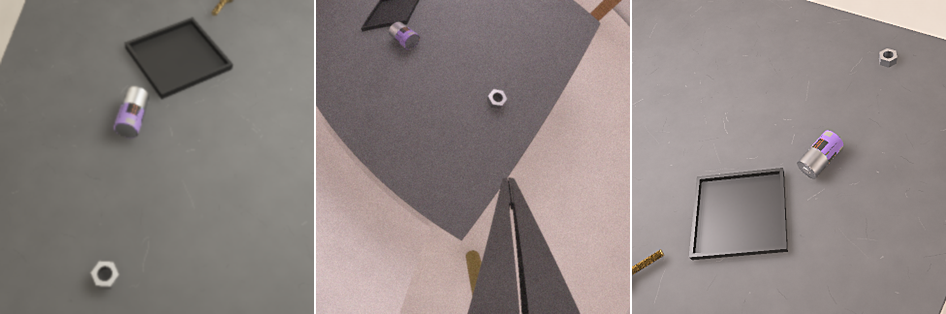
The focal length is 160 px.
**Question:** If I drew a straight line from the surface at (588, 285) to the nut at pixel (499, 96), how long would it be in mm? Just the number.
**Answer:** 1949

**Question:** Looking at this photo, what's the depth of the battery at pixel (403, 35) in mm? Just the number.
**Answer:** 206

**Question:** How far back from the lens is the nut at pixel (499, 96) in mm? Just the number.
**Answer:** 242

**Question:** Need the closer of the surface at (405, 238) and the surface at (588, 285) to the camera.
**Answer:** surface at (405, 238)

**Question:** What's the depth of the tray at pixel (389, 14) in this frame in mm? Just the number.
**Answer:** 236

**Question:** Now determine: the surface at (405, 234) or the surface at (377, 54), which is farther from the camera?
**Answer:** surface at (405, 234)

